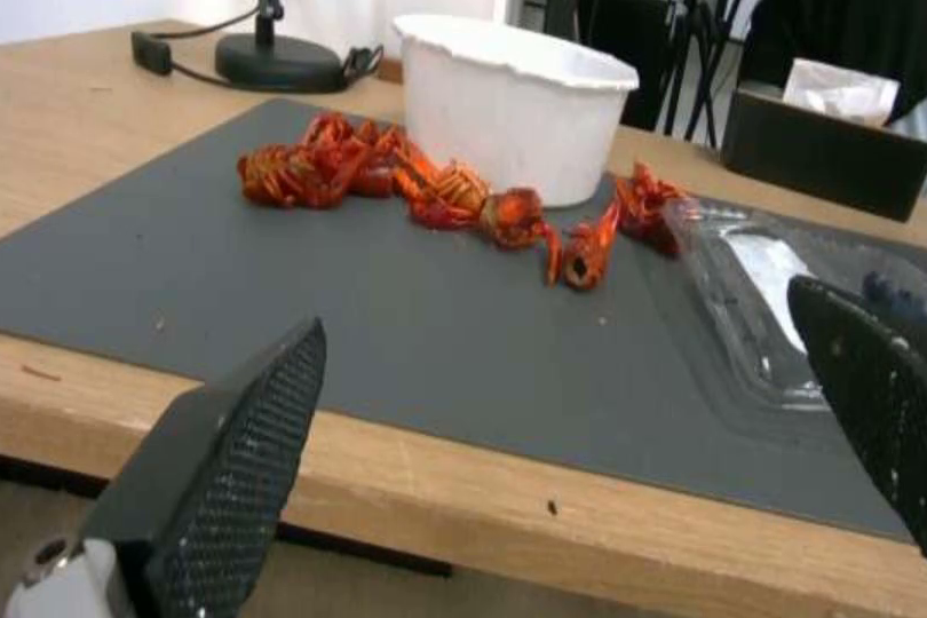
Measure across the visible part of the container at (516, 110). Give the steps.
Real size ≈ 18.5 cm
Edge pixels: (404, 77), (611, 139)
Size in the image = √((611 - 404)² + (139 - 77)²) = 216 px
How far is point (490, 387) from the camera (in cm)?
27.7
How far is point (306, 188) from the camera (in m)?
0.398
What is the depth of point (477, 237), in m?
0.413
